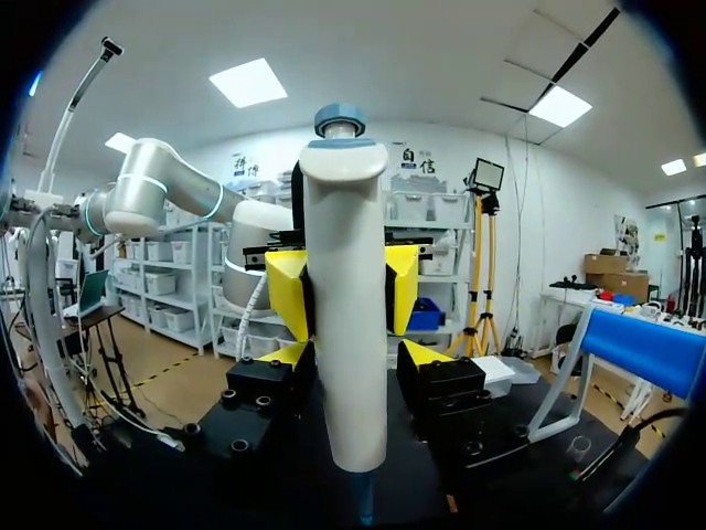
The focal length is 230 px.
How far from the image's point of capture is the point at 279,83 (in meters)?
1.57

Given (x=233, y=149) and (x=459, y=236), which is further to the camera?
(x=233, y=149)

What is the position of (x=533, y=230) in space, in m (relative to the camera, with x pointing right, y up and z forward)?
(2.057, 0.321, 2.148)

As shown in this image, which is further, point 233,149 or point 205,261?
point 233,149

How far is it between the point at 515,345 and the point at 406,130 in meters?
2.73

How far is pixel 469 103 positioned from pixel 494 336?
7.487ft

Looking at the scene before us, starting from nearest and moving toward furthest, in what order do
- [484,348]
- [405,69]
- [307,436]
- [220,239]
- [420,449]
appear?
[420,449]
[307,436]
[405,69]
[484,348]
[220,239]

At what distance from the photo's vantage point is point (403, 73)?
1.49m

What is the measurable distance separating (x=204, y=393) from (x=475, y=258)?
2.36 metres

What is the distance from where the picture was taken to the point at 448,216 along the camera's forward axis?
1.74 metres

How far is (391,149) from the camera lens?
229.4cm

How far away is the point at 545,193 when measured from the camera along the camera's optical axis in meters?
2.13

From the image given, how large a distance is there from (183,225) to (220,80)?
62.45 inches

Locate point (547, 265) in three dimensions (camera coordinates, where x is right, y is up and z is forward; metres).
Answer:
(2.302, -0.096, 2.127)

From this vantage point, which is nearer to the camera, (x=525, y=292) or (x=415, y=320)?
(x=415, y=320)

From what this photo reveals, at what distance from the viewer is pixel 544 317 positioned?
2045 mm

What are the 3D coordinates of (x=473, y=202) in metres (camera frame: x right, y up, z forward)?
(0.912, 0.432, 1.634)

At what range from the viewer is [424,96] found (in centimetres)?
178.9

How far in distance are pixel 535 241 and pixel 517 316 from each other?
2.949ft

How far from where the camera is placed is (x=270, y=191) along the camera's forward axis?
1.91 meters

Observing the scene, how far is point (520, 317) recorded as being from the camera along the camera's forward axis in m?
2.16

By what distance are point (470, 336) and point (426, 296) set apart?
74.1 cm

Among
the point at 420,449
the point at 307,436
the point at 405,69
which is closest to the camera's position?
the point at 420,449
